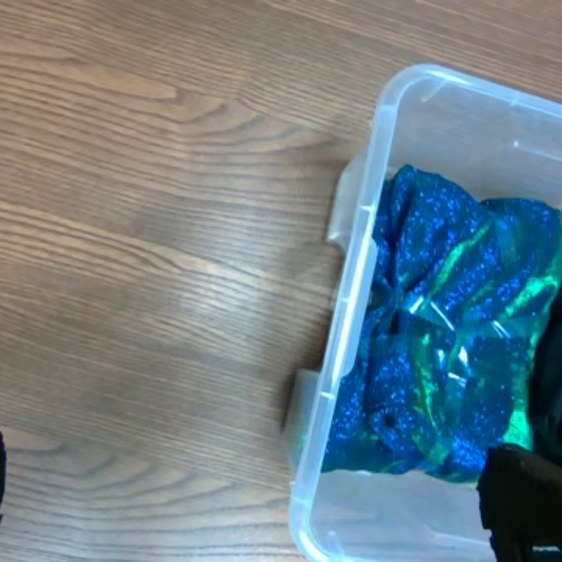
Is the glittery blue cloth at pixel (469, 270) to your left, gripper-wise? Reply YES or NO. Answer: NO
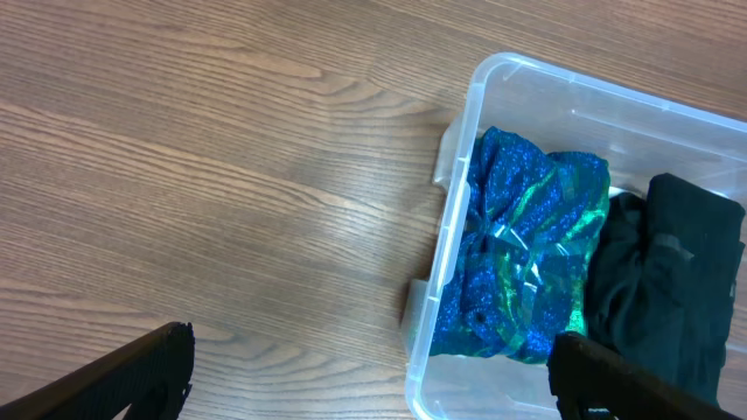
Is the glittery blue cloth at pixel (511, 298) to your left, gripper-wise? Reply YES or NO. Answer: NO
